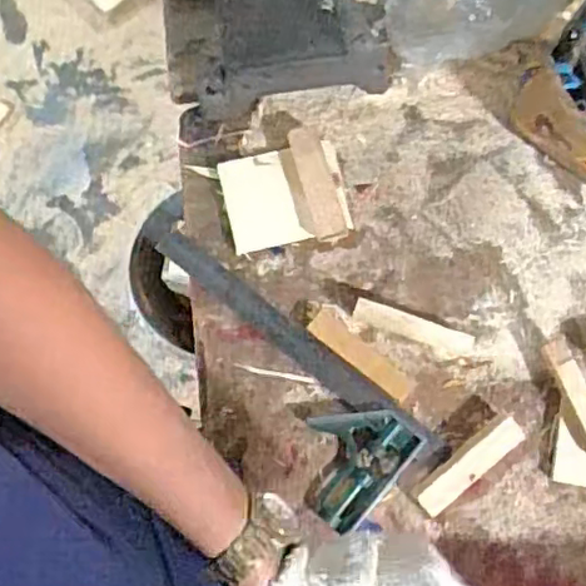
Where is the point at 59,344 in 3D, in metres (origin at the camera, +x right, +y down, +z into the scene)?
(-0.118, 0.028, 0.393)

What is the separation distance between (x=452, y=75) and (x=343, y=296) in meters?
0.205

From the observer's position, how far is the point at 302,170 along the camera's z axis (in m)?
0.614

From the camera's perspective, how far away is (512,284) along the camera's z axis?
58.8cm

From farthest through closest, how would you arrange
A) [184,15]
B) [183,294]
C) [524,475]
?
[183,294]
[184,15]
[524,475]

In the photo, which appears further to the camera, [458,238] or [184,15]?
[184,15]

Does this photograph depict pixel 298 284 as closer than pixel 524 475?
No

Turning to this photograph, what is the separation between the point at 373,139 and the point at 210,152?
5.47 inches

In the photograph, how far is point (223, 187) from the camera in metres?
0.636

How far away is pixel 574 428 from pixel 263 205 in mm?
307

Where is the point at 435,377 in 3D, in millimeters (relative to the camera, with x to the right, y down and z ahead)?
(113, 67, 576)

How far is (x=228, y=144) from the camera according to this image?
0.654 meters

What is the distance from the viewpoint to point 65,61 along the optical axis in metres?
1.520

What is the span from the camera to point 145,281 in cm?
113.4

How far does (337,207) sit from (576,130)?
19.3 cm

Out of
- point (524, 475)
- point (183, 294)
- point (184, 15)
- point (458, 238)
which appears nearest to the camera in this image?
point (524, 475)

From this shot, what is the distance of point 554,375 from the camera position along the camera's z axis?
549 millimetres

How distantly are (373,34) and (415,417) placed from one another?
299 mm

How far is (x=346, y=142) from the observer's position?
2.104 feet

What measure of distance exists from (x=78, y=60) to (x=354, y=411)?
3.853 ft

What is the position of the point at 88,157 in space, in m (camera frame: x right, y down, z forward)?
(-0.379, -0.250, 1.476)

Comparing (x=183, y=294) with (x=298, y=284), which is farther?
(x=183, y=294)

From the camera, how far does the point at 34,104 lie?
1.515 metres
